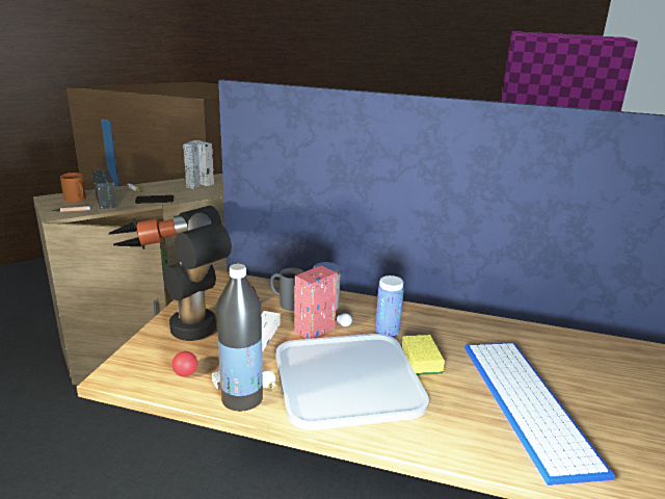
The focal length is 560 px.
Query: Give an estimate of the distance between the box at (315, 301) and the ball at (184, 364).
A: 0.3 m
B: 0.2 m
C: 0.6 m
D: 0.1 m
Result: A
Query: Checking: how far is the bottle at (240, 342) from my camera right now?
A: 2.4 m
B: 1.1 m
Result: B
Query: How far off is the spot at (406, 318) from whoever took this picture?
A: 1.5 m
B: 2.5 m
C: 4.2 m
Result: A
Query: is the spot at (374, 184) more distant from the lens than the jar at (389, 306)
A: Yes
B: No
Result: A
Query: Please give distance of the spot at (303, 376) from the spot at (516, 382). No need to be exact.
Result: 0.5 m
